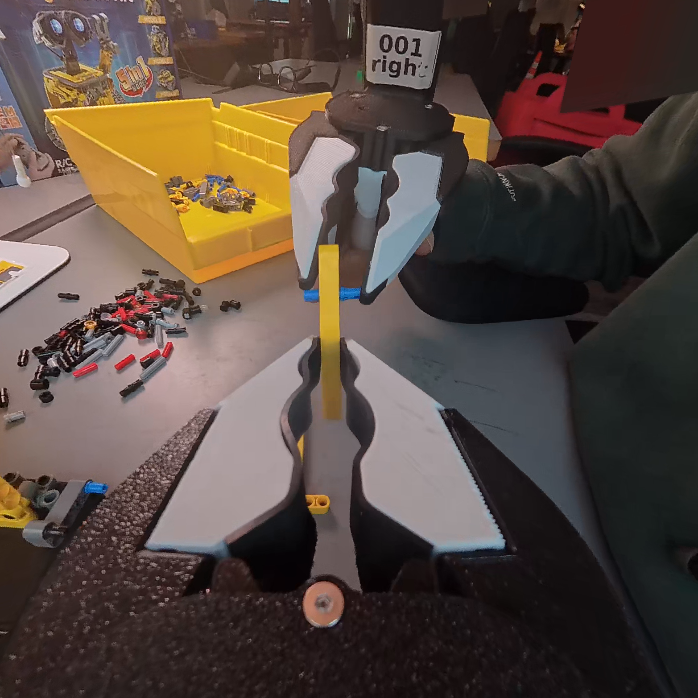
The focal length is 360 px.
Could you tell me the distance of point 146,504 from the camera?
0.218ft

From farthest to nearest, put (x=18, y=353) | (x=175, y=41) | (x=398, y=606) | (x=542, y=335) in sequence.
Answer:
(x=175, y=41) > (x=542, y=335) > (x=18, y=353) > (x=398, y=606)

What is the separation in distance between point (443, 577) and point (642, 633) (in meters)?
0.184

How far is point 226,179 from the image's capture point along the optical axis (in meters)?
0.557

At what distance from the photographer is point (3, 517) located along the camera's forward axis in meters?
0.142

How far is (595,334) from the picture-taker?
0.271m

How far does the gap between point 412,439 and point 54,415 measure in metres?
0.253

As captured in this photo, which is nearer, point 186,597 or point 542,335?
point 186,597

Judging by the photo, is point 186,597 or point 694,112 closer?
point 186,597

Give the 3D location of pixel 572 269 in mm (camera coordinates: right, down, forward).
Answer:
(200, -69, 340)

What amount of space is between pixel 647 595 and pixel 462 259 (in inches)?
10.29

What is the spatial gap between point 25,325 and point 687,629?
455 millimetres

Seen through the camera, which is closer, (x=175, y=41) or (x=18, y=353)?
(x=18, y=353)

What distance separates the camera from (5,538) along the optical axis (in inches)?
5.73

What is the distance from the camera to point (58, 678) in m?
0.042

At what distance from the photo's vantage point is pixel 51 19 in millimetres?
482

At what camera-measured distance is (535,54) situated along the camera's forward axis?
387.8 cm

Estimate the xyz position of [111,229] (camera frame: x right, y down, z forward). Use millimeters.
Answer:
(-288, -142, 435)

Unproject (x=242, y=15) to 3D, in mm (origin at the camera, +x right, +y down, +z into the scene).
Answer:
(-1055, -3218, 3734)

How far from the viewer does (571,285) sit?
35.8cm

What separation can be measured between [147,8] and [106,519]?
0.775 m

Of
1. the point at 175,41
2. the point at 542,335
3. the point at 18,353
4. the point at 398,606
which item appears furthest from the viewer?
the point at 175,41

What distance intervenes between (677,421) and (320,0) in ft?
14.830
